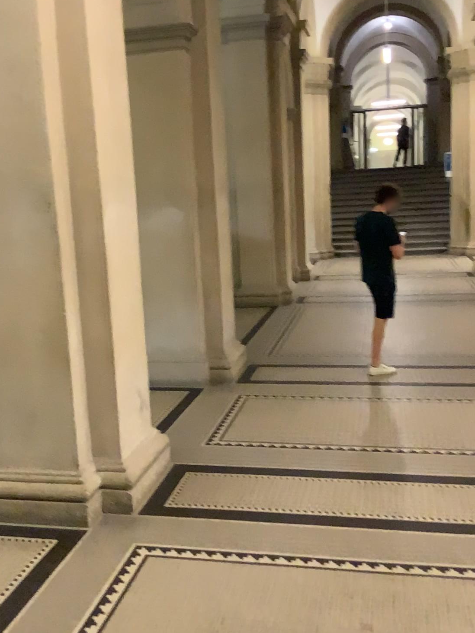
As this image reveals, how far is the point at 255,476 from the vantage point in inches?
173

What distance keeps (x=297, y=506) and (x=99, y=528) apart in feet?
3.64

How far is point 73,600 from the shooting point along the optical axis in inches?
124

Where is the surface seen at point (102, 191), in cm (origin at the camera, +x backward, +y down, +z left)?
(-375, -68, 73)

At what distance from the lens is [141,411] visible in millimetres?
4301

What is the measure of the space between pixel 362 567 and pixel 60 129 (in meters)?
2.67

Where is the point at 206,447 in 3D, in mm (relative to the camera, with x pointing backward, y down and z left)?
(-4899, 921, 218)

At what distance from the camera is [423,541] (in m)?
3.51

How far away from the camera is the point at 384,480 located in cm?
422

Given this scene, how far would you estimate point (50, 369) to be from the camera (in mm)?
3817

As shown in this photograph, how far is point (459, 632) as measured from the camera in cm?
282

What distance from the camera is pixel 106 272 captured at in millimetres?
3839

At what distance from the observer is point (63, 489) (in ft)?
12.8

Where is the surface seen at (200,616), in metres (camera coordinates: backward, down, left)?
(-3.00, 1.28, 0.16)

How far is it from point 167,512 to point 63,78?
2.45m
